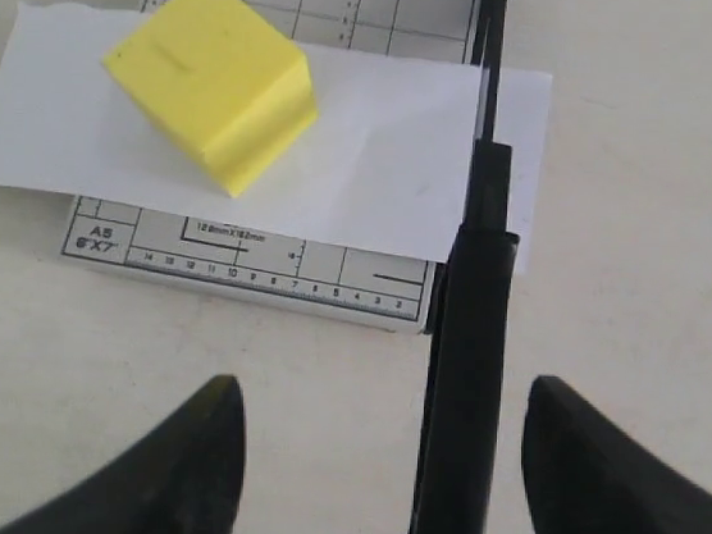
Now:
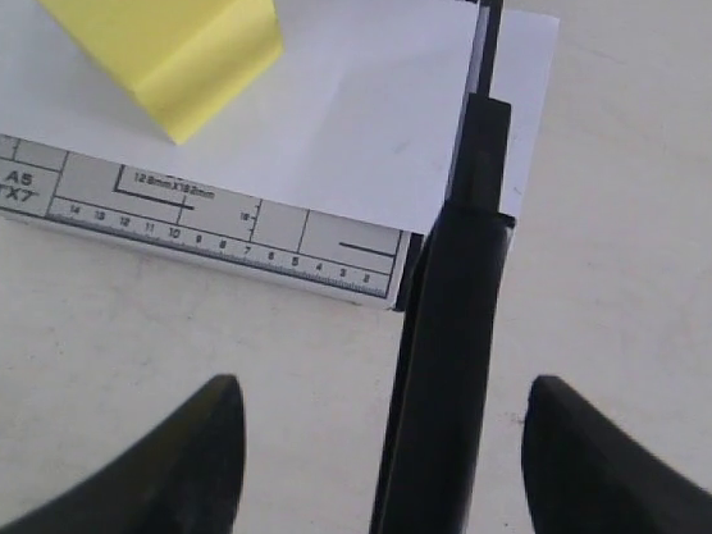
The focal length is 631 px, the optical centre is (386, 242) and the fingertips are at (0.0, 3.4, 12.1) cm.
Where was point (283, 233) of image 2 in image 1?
[325, 268]
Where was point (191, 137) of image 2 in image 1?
[244, 190]
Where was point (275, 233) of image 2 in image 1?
[318, 269]
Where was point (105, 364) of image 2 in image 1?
[173, 393]
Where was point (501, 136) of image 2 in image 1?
[504, 172]
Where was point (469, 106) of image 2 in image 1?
[476, 150]
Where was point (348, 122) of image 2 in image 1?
[375, 171]
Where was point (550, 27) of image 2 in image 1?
[544, 82]
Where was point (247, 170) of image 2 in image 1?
[292, 216]
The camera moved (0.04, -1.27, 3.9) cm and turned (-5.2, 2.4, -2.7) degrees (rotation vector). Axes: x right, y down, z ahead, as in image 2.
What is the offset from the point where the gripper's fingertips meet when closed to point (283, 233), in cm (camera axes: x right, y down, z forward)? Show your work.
Same point in image 1: (325, 268)
Lens distortion: small
With the camera's turn undone = (325, 268) rotated by (5.2, -2.4, 2.7) degrees = (298, 207)
Shift in y = 207 - 233 = -26 px
Pixels from centre = 207 - 242 = -35 px
Depth = (focal length * move down - pixels from centre * move ahead) / shift = (631 * (-1.27) - (-35) * 3.9) / (-26) = (-801.37 - (-136.5)) / (-26) = -664.87 / (-26) = 25.6 cm
Right of the camera = (x - centre x) * depth / focal length = (283 - 386) * 25.6 / 631 = -4.2 cm
Down from the camera = (y - centre y) * depth / focal length = (233 - 242) * 25.6 / 631 = -0.4 cm
From the fingertips = (right, down, depth) - fingertips = (-4.2, -0.4, 25.6) - (0.0, 3.4, 12.1) = (-4.2, -3.8, 13.5) cm
Between the fingers? no
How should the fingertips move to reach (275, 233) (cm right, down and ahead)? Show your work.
Same point in image 1: (318, 269)
Lens distortion: small
With the camera's turn undone = (318, 269) rotated by (5.2, -2.4, 2.7) degrees = (291, 208)
Shift in y = 208 - 233 = -25 px
Pixels from centre = 208 - 242 = -34 px
Depth = (focal length * move down - pixels from centre * move ahead) / shift = (631 * (-1.27) - (-34) * 3.9) / (-25) = (-801.37 - (-132.6)) / (-25) = -668.77 / (-25) = 26.8 cm
Right of the camera = (x - centre x) * depth / focal length = (275 - 386) * 26.8 / 631 = -4.7 cm
Down from the camera = (y - centre y) * depth / focal length = (233 - 242) * 26.8 / 631 = -0.4 cm
From the fingertips = (right, down, depth) - fingertips = (-4.7, -0.4, 26.8) - (0.0, 3.4, 12.1) = (-4.7, -3.8, 14.7) cm
Between the fingers? no
